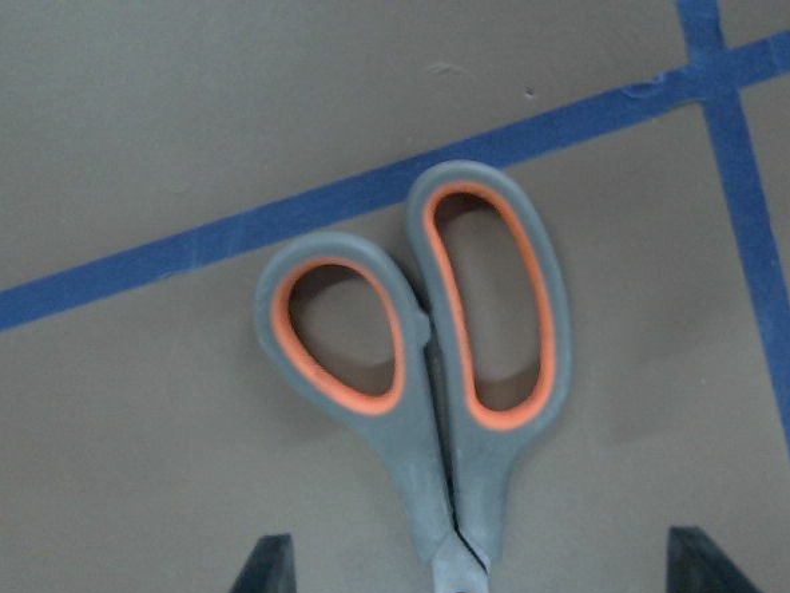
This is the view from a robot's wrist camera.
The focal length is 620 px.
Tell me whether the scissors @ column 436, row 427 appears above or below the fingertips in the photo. above
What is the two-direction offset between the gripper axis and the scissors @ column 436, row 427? 1.0 centimeters to the left, 2.9 centimeters up
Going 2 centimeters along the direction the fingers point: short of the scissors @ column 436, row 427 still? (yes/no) no
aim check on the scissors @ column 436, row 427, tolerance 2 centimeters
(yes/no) no
